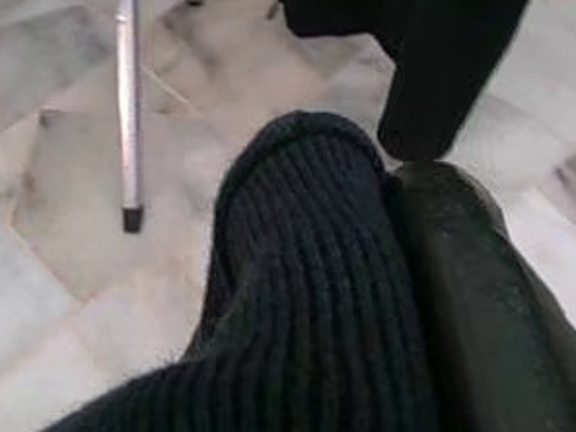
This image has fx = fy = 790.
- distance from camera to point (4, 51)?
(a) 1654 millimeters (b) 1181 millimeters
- b
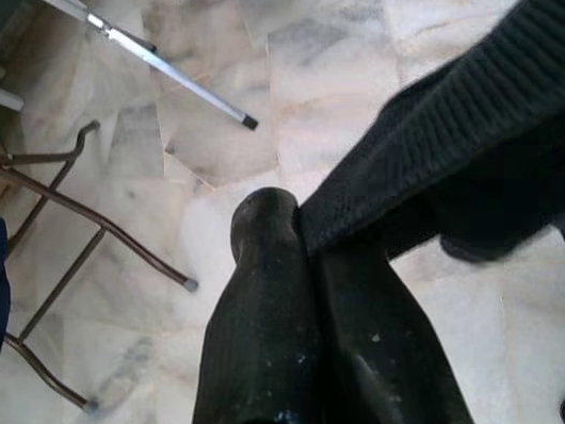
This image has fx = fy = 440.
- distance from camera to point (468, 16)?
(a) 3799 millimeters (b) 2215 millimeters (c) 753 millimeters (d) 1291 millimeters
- c
